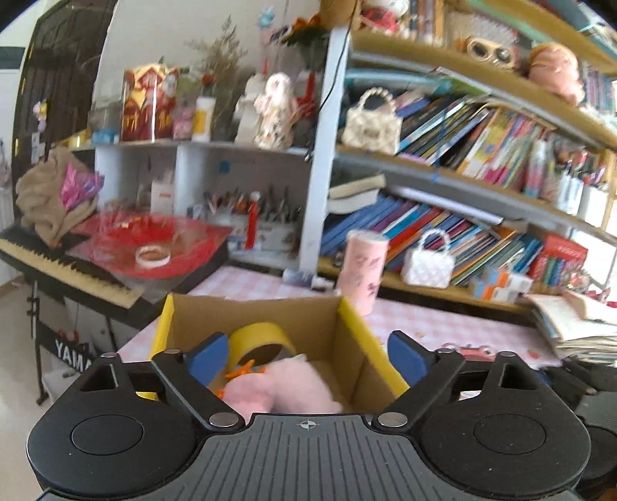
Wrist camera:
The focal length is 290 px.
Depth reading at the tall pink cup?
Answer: The tall pink cup sits about 536 millimeters away.
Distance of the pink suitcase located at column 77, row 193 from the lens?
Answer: I can't answer that: there isn't a pink suitcase in the photo.
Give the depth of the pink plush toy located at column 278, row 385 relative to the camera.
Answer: Depth: 285 millimeters.
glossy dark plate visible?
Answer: Nope
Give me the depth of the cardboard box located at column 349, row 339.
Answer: I'd estimate 362 millimeters.
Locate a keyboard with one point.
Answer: column 66, row 266
